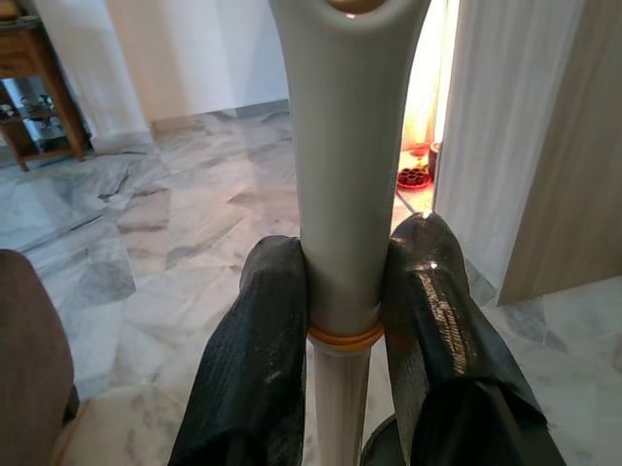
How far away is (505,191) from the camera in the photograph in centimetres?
95.3

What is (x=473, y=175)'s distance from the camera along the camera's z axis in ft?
3.500

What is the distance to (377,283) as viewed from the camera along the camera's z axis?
91 millimetres

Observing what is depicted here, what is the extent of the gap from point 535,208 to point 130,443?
1.048m

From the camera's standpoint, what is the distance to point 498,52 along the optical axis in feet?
2.910

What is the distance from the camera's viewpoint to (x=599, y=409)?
835 mm

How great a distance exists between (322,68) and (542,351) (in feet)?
3.576

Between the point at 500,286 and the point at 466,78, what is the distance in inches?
21.86

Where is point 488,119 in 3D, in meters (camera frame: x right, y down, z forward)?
(0.423, -0.276, 0.963)

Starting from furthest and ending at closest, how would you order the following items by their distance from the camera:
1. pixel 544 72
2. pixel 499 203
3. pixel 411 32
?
1. pixel 499 203
2. pixel 544 72
3. pixel 411 32

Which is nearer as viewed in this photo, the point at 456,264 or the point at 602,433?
the point at 456,264

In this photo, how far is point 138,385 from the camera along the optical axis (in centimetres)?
97.1

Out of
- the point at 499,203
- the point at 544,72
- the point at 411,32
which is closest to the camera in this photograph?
the point at 411,32

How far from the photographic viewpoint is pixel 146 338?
109.4 cm

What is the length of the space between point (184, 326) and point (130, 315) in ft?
0.621

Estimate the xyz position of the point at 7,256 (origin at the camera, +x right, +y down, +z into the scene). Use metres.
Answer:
(-0.614, 0.048, 0.784)

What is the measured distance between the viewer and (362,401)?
5.09 inches

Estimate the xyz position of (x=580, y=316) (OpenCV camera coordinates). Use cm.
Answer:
(69.4, 22.1, 102.9)

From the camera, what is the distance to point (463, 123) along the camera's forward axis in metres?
1.069

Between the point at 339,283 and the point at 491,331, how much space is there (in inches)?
1.27

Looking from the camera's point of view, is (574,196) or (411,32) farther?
(574,196)

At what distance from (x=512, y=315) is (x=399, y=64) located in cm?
114.1
